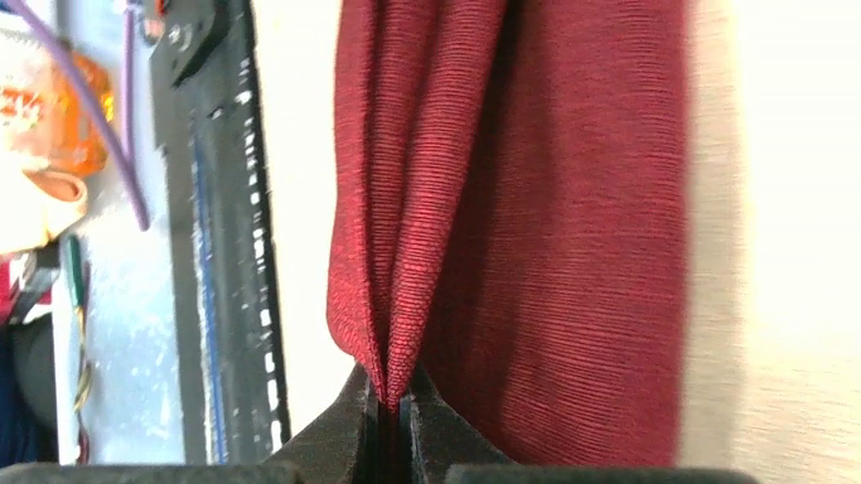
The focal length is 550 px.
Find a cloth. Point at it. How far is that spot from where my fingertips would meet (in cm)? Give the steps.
Where the fingertips would meet: pixel (389, 367), depth ≈ 15.0 cm
Cloth: pixel (509, 246), depth ≈ 13.1 cm
Ahead = object depth - fingertip depth = 13.1 - 15.0 = -1.9 cm
Right of the fingertips ≈ 2.9 cm
Down from the fingertips ≈ -3.1 cm
Total distance = √(ahead² + right² + down²) = √((-1.9)² + 2.9² + (-3.1)²) = 4.7 cm
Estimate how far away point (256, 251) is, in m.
0.258
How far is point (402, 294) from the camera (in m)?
0.112
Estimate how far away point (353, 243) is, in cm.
11.5
